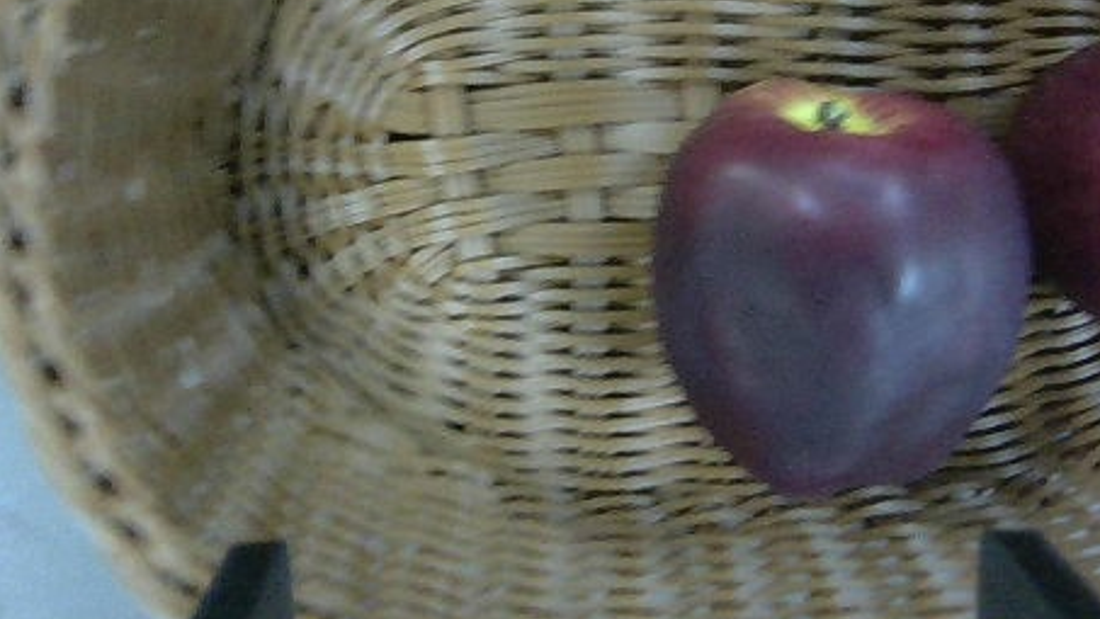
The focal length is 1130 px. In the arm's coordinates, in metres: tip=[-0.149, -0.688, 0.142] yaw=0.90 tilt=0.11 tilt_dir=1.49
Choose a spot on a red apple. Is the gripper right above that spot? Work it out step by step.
Red apple: at (838, 239)
Going straight down, the gripper lands at: (547, 357)
Error right in the image ~ 0.053 m
Error up in the image ~ 0.037 m
Image right, in the arm's axes = (cos(yaw), sin(yaw)) = (cos(0.90), sin(0.90)) = (0.622, 0.783)
Image up, in the arm's axes = (-sin(yaw), cos(yaw)) = (-0.783, 0.622)
Move = error right * image right + error up * image up = 0.053 * (0.622, 0.783) + 0.037 * (-0.783, 0.622) = (0.004, 0.065) m
Goal = tip + move = (-0.149, -0.688) + (0.004, 0.065) = (-0.145, -0.623) m
Distance to move = sqrt(0.004**2 + 0.065**2) = 0.065 m
Lined up (within 0.02 m)? 0.065 >= 0.02, so no
